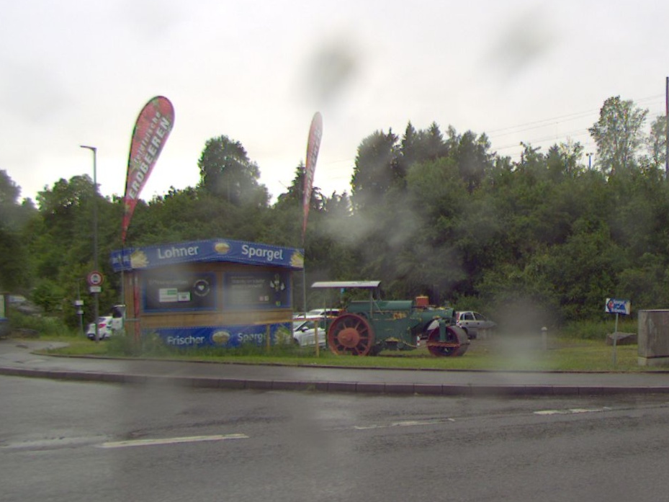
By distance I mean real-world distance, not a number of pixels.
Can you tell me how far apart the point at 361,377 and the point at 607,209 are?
1274 inches

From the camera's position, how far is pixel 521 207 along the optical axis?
47.2 m

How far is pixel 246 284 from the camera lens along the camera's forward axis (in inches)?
780

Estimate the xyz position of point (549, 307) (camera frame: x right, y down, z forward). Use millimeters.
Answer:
(11219, 2781, 35844)

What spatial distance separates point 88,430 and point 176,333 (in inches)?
402

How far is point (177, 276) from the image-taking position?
62.2ft

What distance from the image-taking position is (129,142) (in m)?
17.9

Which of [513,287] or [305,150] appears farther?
[513,287]

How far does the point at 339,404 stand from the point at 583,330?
84.3 ft

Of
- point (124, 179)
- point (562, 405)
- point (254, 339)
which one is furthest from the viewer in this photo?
point (254, 339)

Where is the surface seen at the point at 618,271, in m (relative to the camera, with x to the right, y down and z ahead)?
(14.52, 0.97, 34.65)

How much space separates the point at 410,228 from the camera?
44790mm

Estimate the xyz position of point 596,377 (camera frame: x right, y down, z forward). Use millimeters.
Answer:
(4954, 2289, 12740)

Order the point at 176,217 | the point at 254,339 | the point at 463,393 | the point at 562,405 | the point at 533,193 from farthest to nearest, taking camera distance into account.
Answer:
the point at 176,217 > the point at 533,193 > the point at 254,339 > the point at 463,393 > the point at 562,405

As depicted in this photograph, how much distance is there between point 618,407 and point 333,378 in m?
4.90

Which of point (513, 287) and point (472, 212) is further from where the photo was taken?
point (472, 212)

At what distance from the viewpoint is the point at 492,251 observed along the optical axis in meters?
41.8

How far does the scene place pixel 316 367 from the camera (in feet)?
45.4

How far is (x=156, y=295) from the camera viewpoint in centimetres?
1874

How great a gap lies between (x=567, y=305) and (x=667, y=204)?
36.1 ft

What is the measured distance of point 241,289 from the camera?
1965 centimetres

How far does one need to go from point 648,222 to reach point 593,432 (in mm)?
30189
